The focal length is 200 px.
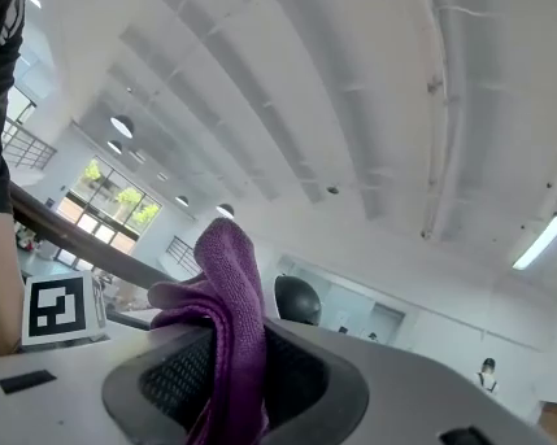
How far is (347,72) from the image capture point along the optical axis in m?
2.044

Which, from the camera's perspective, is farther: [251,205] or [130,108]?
[251,205]

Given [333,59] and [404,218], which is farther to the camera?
[404,218]

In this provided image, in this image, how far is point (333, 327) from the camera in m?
5.236

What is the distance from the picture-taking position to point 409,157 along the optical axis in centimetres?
262.7

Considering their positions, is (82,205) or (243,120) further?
(82,205)

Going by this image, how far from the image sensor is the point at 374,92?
2.113m

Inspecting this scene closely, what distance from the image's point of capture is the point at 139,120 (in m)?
4.225

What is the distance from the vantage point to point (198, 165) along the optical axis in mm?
5572

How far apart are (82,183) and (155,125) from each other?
3825mm

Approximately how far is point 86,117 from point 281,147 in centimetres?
628.1

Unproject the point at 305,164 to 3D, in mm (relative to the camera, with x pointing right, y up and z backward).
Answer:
(602, 1247, -4169)

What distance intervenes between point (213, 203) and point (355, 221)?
525.5 cm

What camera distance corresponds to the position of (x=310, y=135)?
3.383 m

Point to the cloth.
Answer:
[233,323]

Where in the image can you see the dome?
(299, 301)

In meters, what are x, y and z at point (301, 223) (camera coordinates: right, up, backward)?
(0.629, -0.034, -5.311)

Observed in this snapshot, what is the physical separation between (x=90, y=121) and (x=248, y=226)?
635.6cm

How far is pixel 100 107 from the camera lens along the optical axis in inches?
150.04
